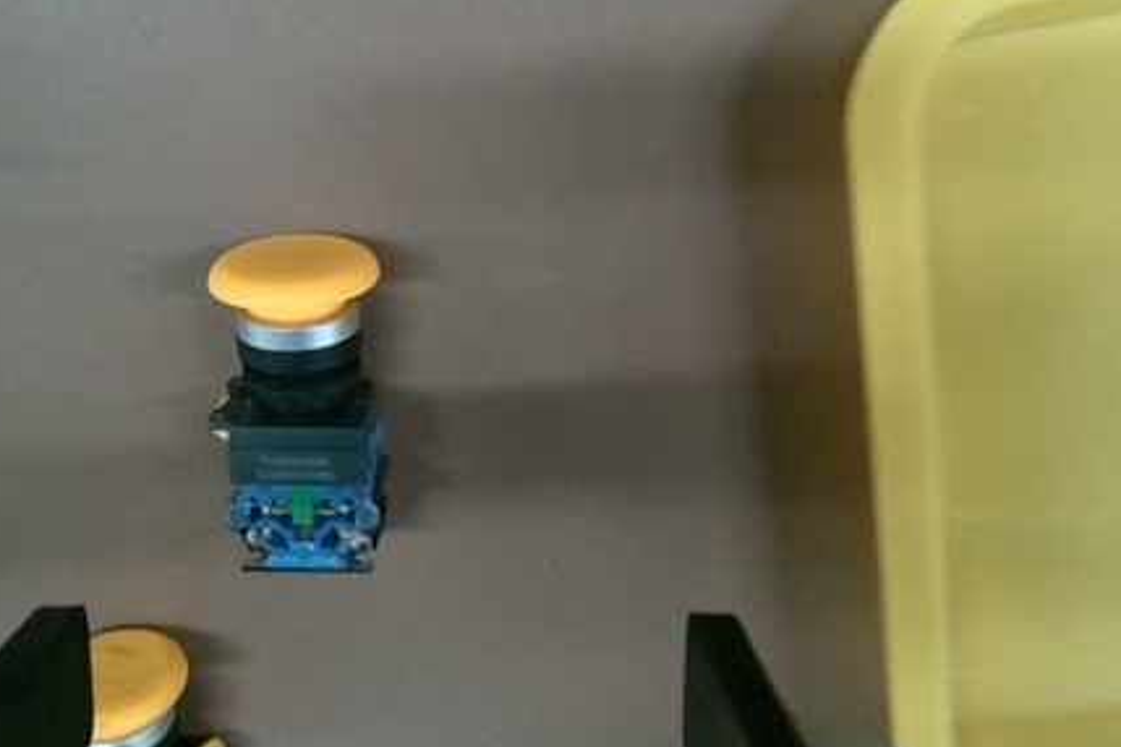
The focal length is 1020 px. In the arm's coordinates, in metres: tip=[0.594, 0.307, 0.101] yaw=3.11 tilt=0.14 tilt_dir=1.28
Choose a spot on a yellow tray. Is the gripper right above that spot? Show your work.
Yellow tray: at (1072, 108)
Spot straight below the gripper: (434, 401)
Offset right in the image ~ 0.153 m
Offset up in the image ~ 0.075 m
Image right, in the arm's axes = (cos(yaw), sin(yaw)) = (cos(3.11), sin(3.11)) = (-1.000, 0.032)
Image up, in the arm's axes = (-sin(yaw), cos(yaw)) = (-0.032, -1.000)
Move = offset right * image right + offset up * image up = 0.153 * (-1.000, 0.032) + 0.075 * (-0.032, -1.000) = (-0.155, -0.070) m
Goal = tip + move = (0.594, 0.307) + (-0.155, -0.070) = (0.439, 0.237) m
Distance to move = sqrt((-0.155)**2 + (-0.070)**2) = 0.170 m
Lined up (within 0.02 m)? 0.170 >= 0.02, so no
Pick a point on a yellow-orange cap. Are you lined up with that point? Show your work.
Yellow-orange cap: at (288, 280)
Spot straight below the gripper: (434, 401)
Offset right in the image ~ -0.029 m
Offset up in the image ~ 0.041 m
Image right, in the arm's axes = (cos(yaw), sin(yaw)) = (cos(3.11), sin(3.11)) = (-1.000, 0.032)
Image up, in the arm's axes = (-sin(yaw), cos(yaw)) = (-0.032, -1.000)
Move = offset right * image right + offset up * image up = -0.029 * (-1.000, 0.032) + 0.041 * (-0.032, -1.000) = (0.028, -0.042) m
Goal = tip + move = (0.594, 0.307) + (0.028, -0.042) = (0.622, 0.265) m
Distance to move = sqrt(0.028**2 + (-0.042)**2) = 0.050 m
Lined up (within 0.02 m)? 0.050 >= 0.02, so no
